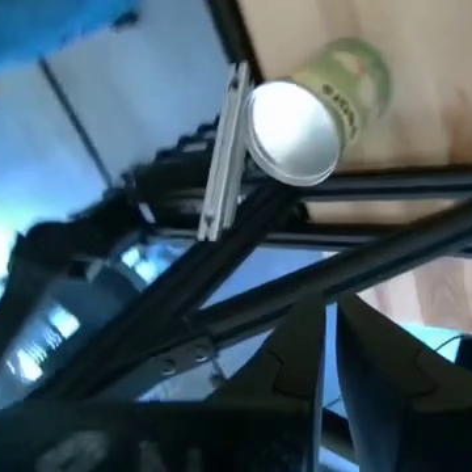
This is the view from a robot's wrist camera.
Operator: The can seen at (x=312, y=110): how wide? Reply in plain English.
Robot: From the image, the width of the can seen at (x=312, y=110) is estimated at 5.5 cm.
